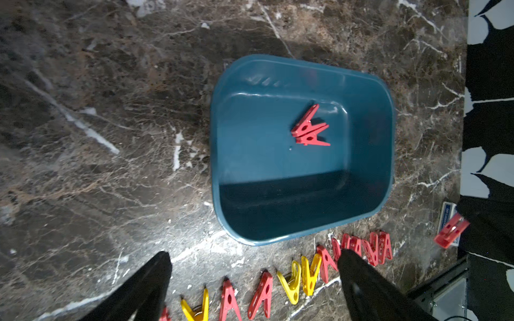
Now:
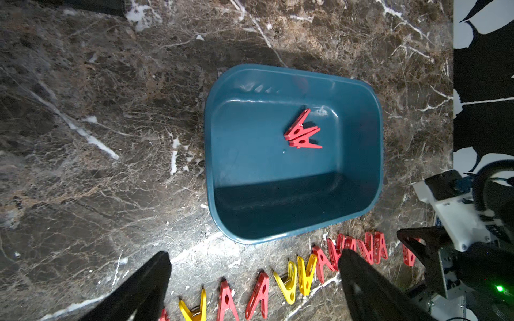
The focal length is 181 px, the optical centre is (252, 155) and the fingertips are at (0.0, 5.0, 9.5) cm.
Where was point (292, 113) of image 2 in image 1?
[300, 108]
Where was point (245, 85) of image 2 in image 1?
[252, 78]
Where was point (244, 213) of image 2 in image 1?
[248, 212]
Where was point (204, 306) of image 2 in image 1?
[206, 305]
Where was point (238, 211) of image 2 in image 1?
[243, 210]
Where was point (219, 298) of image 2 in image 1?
[222, 297]
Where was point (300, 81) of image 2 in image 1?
[309, 74]
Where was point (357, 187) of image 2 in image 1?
[365, 187]
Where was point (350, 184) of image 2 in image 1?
[358, 183]
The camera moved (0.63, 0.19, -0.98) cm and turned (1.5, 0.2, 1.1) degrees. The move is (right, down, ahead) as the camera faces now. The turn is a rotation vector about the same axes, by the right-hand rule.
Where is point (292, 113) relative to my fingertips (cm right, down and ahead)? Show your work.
In image 1: (300, 108)
Lens distortion: small
Without the rotation = (300, 108) rotated by (-1.5, -0.2, -1.1) degrees = (298, 112)
Parallax in x = 298 - 292 = 6 px, too small to triangulate
Estimated depth ≈ 26.6 cm
Right of the camera ≈ 5.9 cm
Down from the camera ≈ -5.9 cm
Offset = (right, down, depth) - fingertips = (5.9, -5.9, 26.6) - (0.0, 5.0, 9.5) = (5.9, -10.9, 17.1) cm
Between the fingers? no
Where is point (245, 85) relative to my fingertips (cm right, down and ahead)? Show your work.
In image 1: (252, 78)
Lens distortion: small
Without the rotation = (252, 78) rotated by (-1.5, -0.2, -1.1) degrees = (250, 84)
Parallax in x = 250 - 245 = 5 px, too small to triangulate
Estimated depth ≈ 20.5 cm
Right of the camera ≈ -0.8 cm
Down from the camera ≈ -7.5 cm
Offset = (right, down, depth) - fingertips = (-0.8, -7.5, 20.5) - (0.0, 5.0, 9.5) = (-0.8, -12.5, 11.0) cm
Between the fingers? no
